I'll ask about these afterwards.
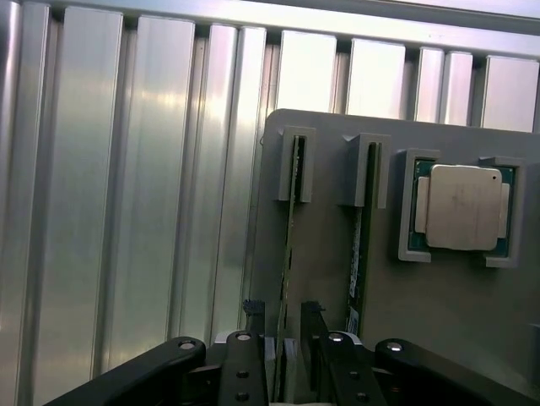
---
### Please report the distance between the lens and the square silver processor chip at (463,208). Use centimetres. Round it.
17 centimetres

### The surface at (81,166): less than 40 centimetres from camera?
yes

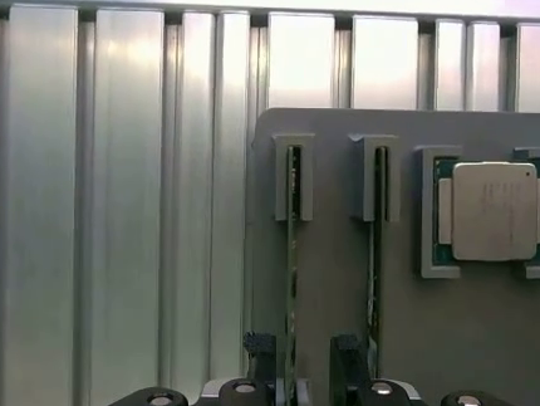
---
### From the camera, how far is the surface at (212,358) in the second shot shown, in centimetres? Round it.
23 centimetres

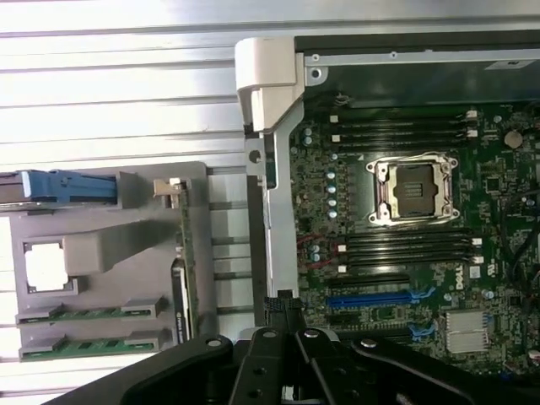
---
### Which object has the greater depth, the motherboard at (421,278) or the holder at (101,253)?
the motherboard

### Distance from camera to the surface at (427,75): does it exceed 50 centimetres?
no

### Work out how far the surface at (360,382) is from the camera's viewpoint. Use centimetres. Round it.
8 centimetres

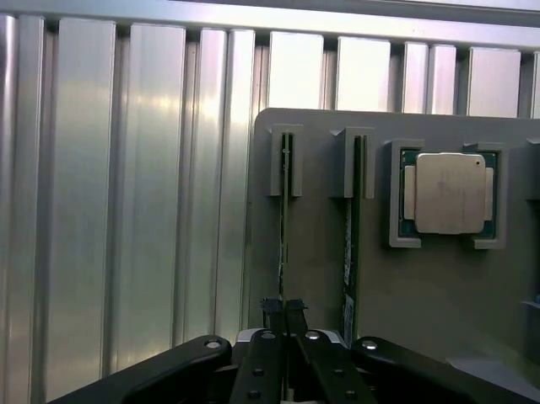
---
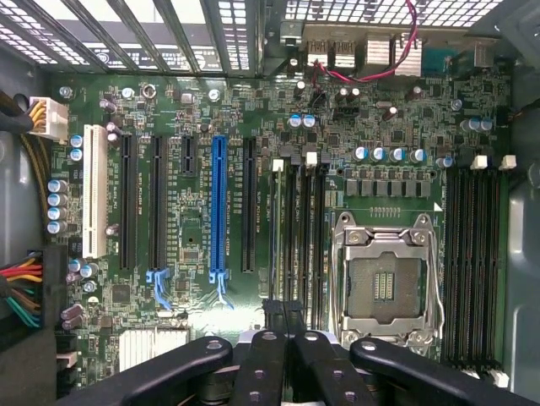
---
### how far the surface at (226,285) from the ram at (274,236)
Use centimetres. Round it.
5 centimetres

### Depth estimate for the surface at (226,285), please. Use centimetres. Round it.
23 centimetres

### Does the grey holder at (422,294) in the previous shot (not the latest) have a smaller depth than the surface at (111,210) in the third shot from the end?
yes

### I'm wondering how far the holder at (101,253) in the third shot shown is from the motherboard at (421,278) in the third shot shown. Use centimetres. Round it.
32 centimetres

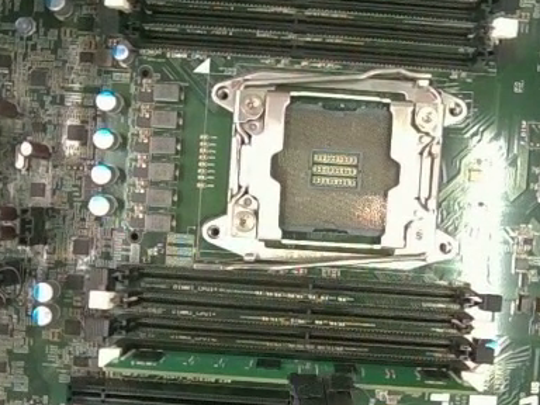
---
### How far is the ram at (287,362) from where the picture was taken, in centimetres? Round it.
22 centimetres

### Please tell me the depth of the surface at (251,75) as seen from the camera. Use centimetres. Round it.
23 centimetres

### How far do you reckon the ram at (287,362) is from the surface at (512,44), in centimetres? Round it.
15 centimetres

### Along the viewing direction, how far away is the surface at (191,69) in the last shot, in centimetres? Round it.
23 centimetres

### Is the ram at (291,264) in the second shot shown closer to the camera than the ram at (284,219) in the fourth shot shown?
no

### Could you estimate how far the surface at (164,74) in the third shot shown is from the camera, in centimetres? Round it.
37 centimetres

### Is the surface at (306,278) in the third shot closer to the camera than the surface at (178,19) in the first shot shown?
no

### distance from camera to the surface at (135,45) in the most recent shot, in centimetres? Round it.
23 centimetres

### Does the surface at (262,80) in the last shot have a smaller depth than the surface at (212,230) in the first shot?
no

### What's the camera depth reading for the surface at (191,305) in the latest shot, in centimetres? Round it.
23 centimetres

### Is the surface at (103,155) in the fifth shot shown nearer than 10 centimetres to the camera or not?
no

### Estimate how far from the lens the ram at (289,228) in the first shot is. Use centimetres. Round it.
16 centimetres

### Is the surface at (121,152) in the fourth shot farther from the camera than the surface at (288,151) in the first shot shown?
yes

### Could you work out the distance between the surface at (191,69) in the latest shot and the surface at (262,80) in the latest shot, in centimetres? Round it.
3 centimetres

